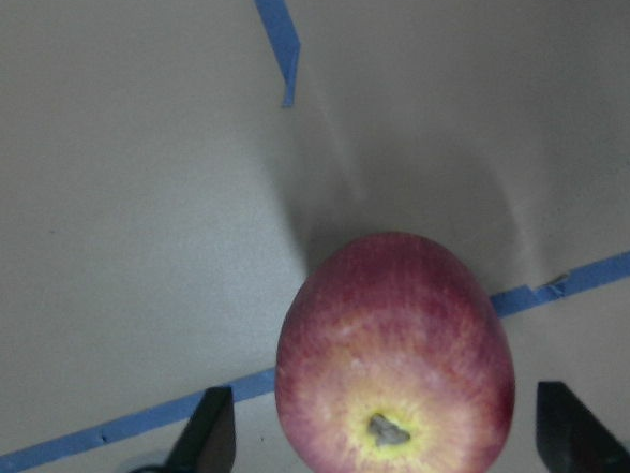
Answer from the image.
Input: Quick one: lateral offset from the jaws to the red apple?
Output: Maybe 0.002 metres to the right.
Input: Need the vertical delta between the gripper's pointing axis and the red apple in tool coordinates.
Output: 0.020 metres up in the tool frame.
